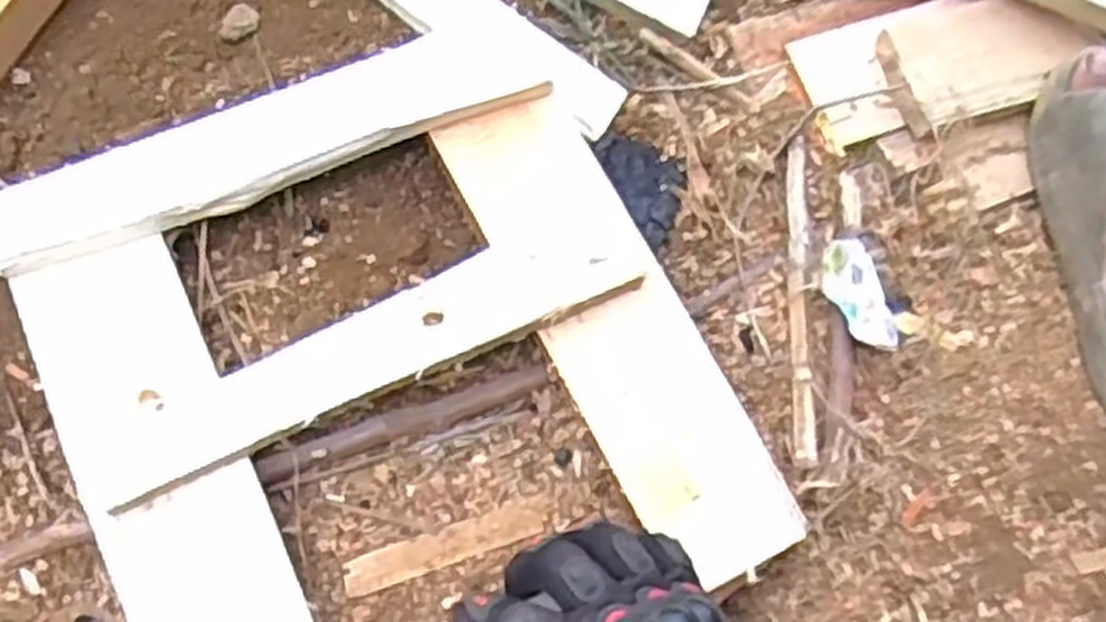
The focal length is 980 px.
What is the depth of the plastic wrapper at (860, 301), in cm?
64.6
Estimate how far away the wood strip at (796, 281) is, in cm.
65.3
